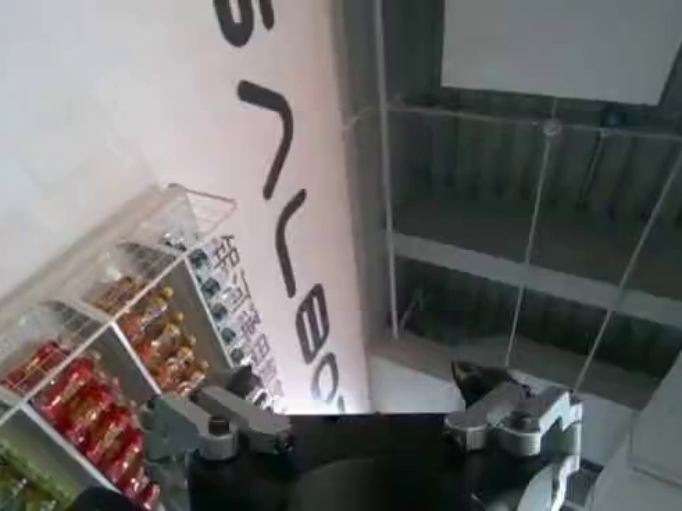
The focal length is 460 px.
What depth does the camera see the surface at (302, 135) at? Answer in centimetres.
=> 176.3
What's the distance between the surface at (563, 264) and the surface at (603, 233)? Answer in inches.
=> 12.3
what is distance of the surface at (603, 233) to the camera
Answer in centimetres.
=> 240.9
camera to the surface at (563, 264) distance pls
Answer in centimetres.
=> 231.8
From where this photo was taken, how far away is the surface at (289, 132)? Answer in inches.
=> 65.9
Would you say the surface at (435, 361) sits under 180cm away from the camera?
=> No
